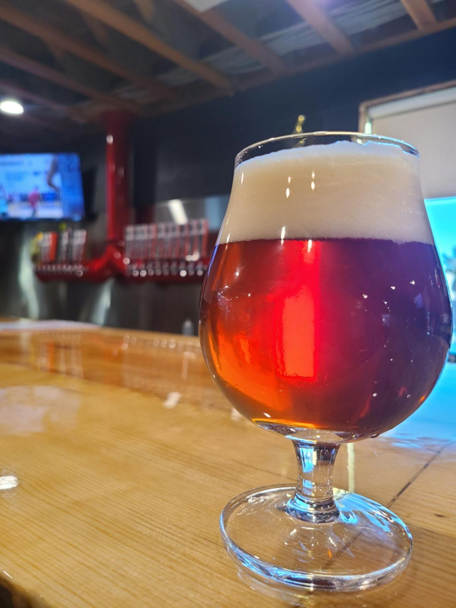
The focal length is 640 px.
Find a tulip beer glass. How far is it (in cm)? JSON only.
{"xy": [324, 340], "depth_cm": 21.6}
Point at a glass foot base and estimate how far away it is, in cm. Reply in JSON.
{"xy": [315, 545], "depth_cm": 21.7}
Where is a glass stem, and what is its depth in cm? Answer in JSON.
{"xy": [314, 484], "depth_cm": 23.8}
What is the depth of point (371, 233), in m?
0.224
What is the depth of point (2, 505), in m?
0.240
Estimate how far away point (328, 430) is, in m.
0.222
